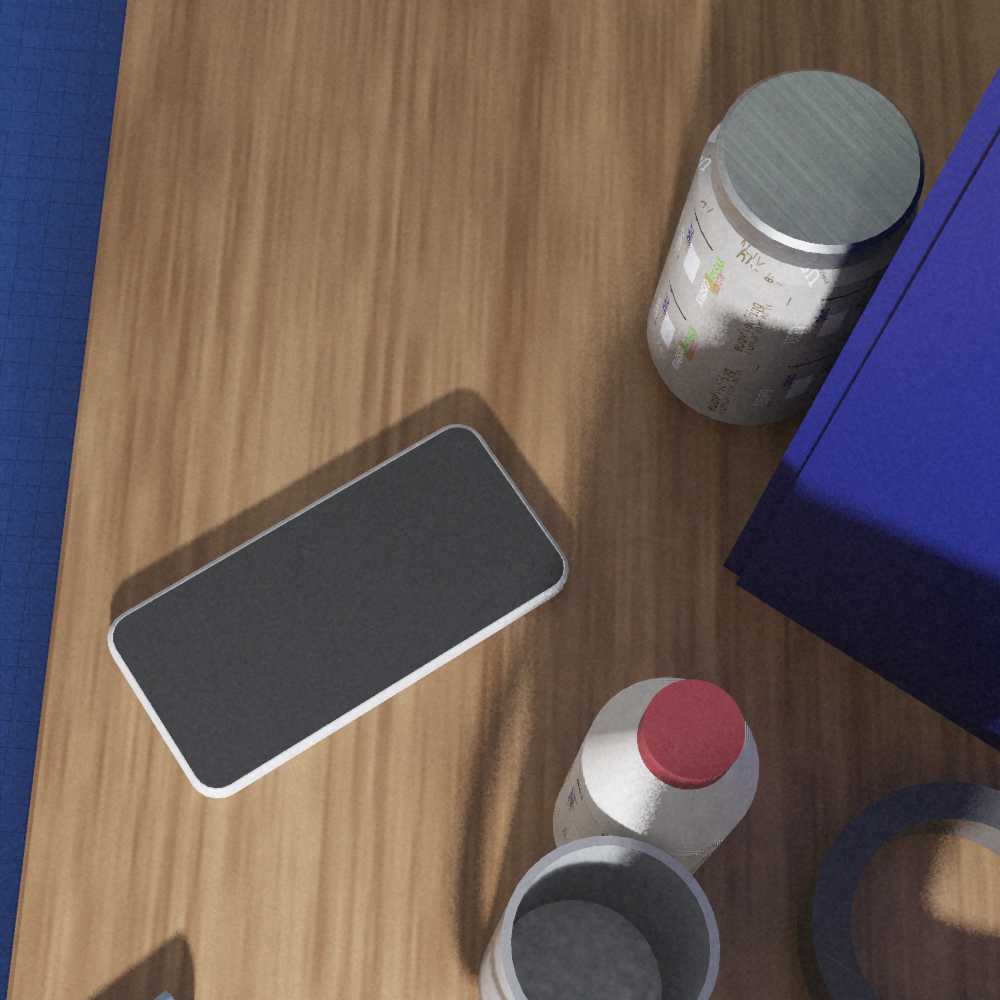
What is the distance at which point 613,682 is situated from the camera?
0.744 m

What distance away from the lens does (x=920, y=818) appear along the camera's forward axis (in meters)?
0.710

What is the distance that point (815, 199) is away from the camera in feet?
2.165

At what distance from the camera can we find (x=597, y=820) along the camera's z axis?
642 mm

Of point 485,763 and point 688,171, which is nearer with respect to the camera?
point 485,763

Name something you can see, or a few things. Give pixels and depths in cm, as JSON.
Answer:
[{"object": "phone", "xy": [336, 609], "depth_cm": 73.7}, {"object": "bottle", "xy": [662, 770], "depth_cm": 59.8}]

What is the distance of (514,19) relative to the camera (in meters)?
0.841

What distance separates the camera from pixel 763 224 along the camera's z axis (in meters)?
0.655

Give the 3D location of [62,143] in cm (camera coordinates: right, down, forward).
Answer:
(-34.8, -28.3, 164.1)

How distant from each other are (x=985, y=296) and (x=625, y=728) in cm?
18.0

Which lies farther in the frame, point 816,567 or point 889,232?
point 816,567

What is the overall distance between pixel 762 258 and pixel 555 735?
187 millimetres

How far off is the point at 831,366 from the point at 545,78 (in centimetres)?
17.8

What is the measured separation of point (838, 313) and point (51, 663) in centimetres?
30.0

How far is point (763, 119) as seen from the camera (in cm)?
66.9

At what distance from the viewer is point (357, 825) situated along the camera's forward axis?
0.718m

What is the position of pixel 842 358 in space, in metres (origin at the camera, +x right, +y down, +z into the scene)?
(0.098, -0.041, 0.592)

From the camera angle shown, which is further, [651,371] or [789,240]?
[651,371]
